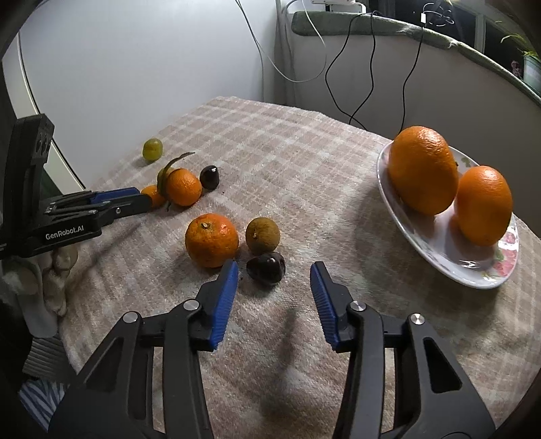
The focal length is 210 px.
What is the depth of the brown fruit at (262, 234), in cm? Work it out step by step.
Actual size ≈ 2.5 cm
Edge pixels: (245, 239), (279, 231)
Apparent size = √((279 - 245)² + (239 - 231)²) = 35 px
Depth = focal length × actual size / apparent size = 210 × 2.5 / 35 = 15.0 cm
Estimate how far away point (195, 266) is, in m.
0.151
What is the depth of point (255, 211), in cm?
18.4
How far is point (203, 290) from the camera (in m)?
0.087
